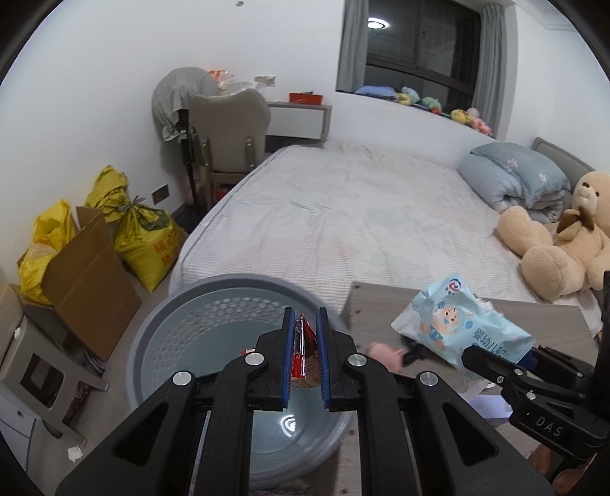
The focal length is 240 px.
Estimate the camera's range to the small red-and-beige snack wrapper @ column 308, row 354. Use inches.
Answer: Somewhere near 4.3 inches.
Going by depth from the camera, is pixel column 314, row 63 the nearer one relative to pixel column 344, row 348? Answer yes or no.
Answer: No.
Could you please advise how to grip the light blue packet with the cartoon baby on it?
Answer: Gently, without squeezing it hard.
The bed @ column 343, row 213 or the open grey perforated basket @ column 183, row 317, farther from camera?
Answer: I'd go with the bed.
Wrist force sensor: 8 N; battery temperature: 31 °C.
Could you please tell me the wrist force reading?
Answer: 8 N.
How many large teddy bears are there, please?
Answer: There is one large teddy bear.
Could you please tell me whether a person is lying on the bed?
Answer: No, nobody is lying on the bed.
